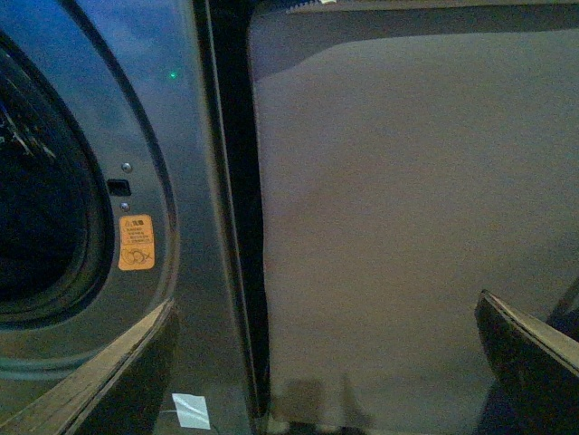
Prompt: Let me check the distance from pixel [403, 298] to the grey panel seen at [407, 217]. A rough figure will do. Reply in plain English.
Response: Looks like 9 cm.

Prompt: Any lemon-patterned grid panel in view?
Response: no

